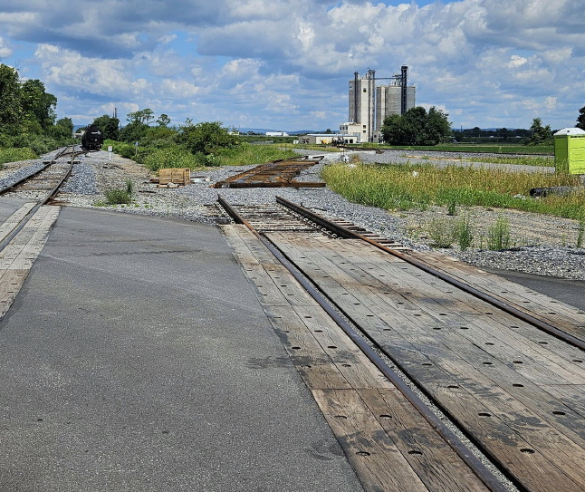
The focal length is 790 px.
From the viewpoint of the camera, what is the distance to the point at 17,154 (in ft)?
201

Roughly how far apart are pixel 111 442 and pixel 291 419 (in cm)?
107

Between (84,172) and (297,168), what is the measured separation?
11344mm

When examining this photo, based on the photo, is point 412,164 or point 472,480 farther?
point 412,164

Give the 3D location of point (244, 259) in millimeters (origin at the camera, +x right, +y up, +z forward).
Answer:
(-692, -194, 11266)

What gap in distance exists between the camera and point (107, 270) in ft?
33.5

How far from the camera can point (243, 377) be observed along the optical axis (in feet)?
18.5

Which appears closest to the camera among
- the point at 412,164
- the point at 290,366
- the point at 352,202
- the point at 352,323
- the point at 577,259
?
the point at 290,366

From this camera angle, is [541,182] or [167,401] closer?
[167,401]

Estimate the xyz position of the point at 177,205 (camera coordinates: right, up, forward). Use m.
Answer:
(-3.11, 1.10, 21.26)

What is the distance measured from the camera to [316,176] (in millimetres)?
36126

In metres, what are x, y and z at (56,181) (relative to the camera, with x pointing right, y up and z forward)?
(-9.37, 2.56, 31.38)

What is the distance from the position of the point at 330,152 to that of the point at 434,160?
26.9 m

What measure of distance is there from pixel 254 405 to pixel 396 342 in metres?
1.93

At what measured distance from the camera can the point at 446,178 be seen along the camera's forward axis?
1152 inches

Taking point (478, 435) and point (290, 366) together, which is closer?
point (478, 435)

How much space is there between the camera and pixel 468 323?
24.3 ft

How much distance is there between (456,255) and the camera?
40.8 feet

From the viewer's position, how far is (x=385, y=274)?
10.1 metres

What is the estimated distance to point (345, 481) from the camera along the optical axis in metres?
3.90

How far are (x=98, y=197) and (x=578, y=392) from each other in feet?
67.3

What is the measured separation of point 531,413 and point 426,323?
251 centimetres

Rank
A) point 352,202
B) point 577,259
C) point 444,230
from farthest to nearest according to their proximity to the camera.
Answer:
point 352,202, point 444,230, point 577,259
